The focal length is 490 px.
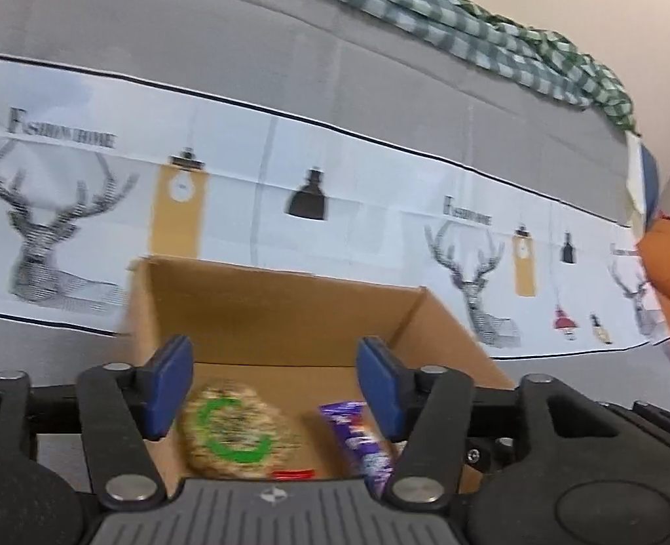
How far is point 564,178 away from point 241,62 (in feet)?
2.334

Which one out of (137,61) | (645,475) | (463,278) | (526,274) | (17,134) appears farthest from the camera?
(526,274)

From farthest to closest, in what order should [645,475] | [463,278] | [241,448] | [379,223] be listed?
1. [463,278]
2. [379,223]
3. [241,448]
4. [645,475]

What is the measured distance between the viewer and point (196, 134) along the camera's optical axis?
0.534 meters

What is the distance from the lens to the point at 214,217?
565mm

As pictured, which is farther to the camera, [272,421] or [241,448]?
[272,421]

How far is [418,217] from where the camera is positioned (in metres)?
0.712

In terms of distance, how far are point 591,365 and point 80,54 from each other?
917 mm

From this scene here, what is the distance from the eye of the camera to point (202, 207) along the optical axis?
55.6cm

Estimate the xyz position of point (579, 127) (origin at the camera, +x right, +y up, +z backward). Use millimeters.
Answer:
(550, 303, -949)

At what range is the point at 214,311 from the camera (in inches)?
14.79

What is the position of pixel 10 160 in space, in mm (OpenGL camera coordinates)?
(-344, 115, -426)

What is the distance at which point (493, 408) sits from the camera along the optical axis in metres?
0.095

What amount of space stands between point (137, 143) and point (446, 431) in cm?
51.3

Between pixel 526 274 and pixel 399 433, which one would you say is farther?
pixel 526 274

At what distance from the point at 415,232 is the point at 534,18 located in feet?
2.111

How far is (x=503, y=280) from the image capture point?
0.801 m

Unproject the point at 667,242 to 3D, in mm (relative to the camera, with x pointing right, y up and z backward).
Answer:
(973, 62, -1176)

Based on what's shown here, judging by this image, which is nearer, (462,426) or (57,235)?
(462,426)

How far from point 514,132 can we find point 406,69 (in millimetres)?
275

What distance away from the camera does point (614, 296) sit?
3.280 feet

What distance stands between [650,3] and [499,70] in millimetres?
906

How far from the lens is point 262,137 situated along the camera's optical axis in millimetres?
575
